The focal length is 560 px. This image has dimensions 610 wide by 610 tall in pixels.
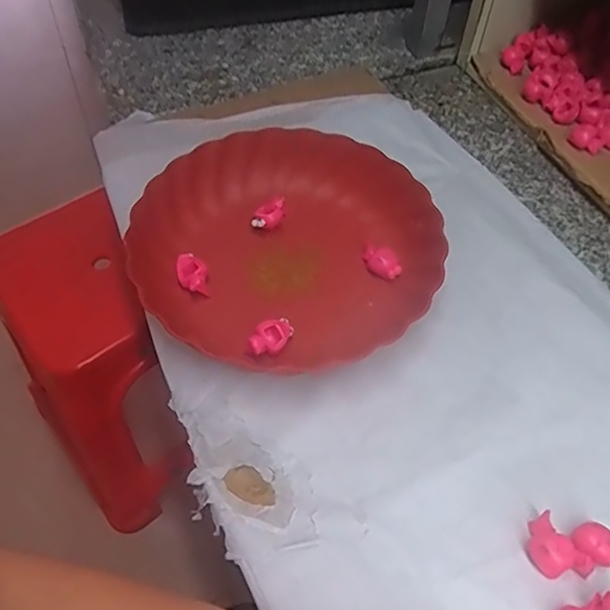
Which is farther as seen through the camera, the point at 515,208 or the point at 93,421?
the point at 93,421

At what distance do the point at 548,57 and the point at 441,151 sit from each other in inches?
7.33

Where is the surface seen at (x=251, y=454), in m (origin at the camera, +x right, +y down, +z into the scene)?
(-0.036, 0.101, 0.376)

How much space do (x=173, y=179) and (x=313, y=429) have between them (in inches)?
9.62

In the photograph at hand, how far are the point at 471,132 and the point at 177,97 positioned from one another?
315mm

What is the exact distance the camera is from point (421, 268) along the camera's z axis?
1.499 feet

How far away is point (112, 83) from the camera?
59.2 cm

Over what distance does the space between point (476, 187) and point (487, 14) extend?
214 millimetres

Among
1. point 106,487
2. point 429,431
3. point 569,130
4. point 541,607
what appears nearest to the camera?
point 541,607

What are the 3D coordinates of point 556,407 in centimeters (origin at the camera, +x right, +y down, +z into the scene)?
(18.0, 7.3, 39.7)

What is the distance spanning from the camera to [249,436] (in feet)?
1.25

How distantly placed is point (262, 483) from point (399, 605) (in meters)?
0.11

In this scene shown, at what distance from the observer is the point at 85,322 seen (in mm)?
885

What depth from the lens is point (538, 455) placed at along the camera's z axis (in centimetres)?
37.7

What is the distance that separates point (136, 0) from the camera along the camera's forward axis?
2.088 ft

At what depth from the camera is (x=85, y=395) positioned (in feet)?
2.50

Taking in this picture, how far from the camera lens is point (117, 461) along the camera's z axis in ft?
2.95

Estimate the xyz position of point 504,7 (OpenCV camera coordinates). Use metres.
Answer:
(0.215, -0.321, 0.599)

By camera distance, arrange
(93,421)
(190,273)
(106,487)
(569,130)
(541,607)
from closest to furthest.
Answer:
(541,607)
(190,273)
(569,130)
(93,421)
(106,487)

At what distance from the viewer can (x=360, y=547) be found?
1.119 ft

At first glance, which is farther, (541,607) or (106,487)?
(106,487)

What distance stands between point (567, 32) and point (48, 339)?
0.85m

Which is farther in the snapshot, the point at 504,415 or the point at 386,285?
the point at 386,285
